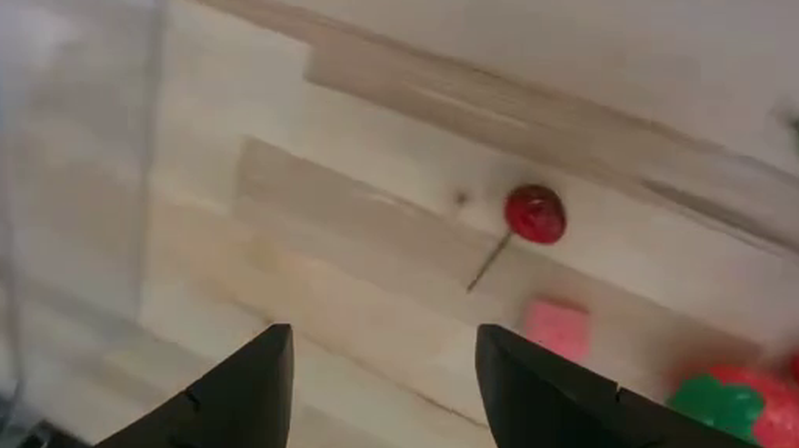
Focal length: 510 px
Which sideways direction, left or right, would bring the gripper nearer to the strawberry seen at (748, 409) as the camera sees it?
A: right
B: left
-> A
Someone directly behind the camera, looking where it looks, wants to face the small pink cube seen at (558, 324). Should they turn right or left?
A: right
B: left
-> A
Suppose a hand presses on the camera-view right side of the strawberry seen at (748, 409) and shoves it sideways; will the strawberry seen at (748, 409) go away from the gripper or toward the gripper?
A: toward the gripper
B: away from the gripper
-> A
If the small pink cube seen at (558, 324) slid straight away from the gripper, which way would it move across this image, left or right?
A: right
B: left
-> A
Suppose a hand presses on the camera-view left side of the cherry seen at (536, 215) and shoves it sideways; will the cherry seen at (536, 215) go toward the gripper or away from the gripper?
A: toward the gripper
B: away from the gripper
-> B
